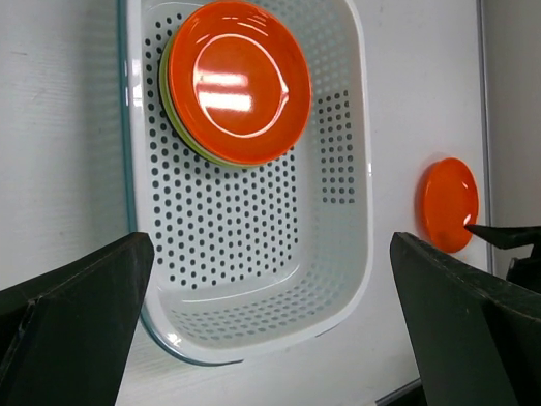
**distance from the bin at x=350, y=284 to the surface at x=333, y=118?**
0.179 metres.

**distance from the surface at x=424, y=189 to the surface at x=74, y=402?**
0.576 metres.

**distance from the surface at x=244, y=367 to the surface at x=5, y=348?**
0.394 metres.

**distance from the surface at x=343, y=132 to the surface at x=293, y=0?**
0.146 metres.

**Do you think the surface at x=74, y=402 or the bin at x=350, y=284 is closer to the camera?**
The surface at x=74, y=402.

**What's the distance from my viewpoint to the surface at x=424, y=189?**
0.599 metres.

